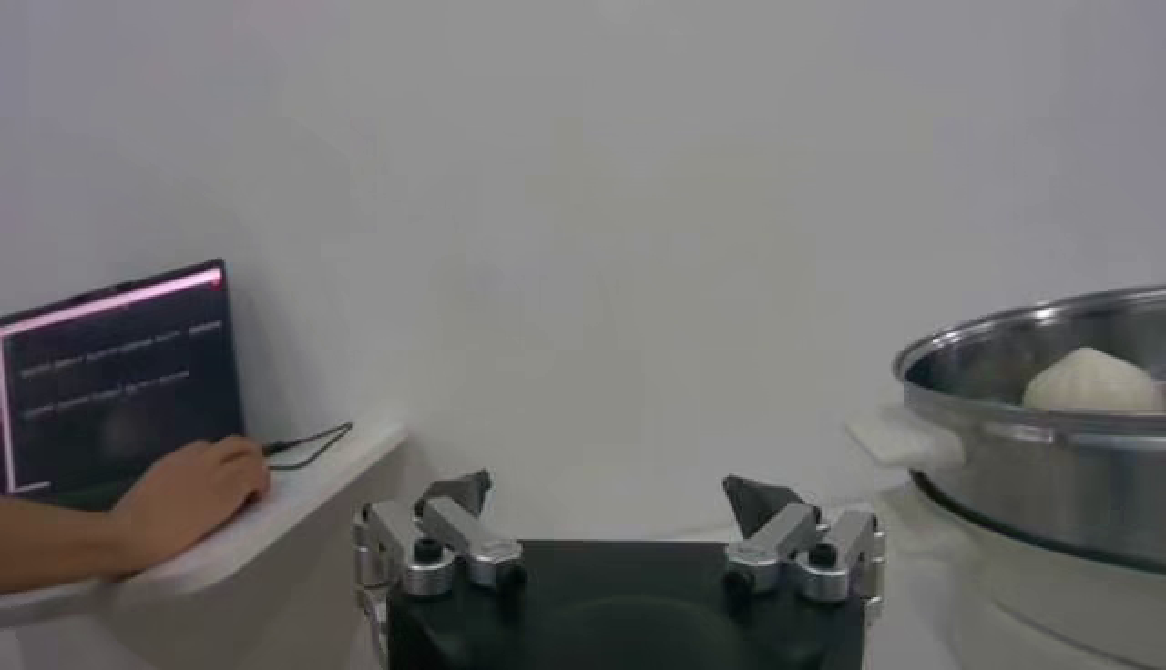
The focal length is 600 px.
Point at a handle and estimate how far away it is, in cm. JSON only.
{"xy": [904, 441], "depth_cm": 35.5}
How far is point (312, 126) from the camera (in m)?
0.707
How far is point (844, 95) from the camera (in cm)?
61.8
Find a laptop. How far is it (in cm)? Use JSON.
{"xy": [119, 370], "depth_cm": 73.6}
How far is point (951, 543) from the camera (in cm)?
35.3
